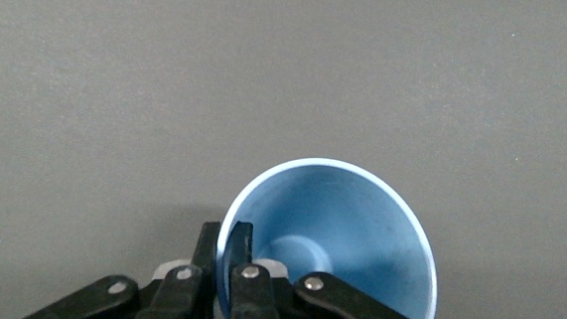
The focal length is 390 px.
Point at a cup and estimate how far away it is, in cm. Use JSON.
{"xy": [349, 242], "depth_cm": 19.8}
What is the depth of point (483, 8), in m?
0.271
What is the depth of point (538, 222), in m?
0.252
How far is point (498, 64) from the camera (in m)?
0.266
